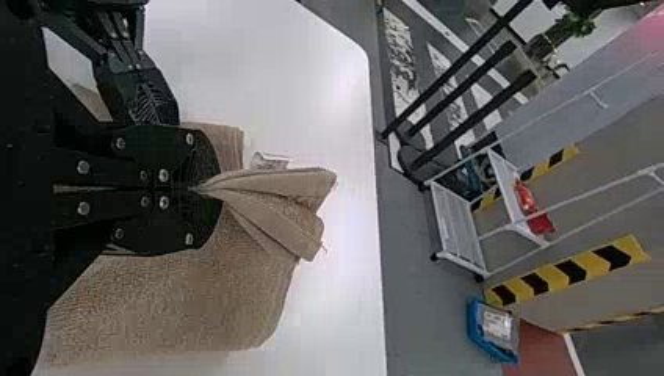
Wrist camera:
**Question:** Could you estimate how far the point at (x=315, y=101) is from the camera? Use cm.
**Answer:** 54.9

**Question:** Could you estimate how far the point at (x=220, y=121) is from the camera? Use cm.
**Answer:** 40.8

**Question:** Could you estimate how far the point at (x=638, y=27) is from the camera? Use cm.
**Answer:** 189.2

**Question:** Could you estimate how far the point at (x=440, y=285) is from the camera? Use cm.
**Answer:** 184.5

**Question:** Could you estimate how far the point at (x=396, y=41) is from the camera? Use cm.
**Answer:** 348.8

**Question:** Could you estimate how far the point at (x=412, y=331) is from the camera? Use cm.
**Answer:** 155.0

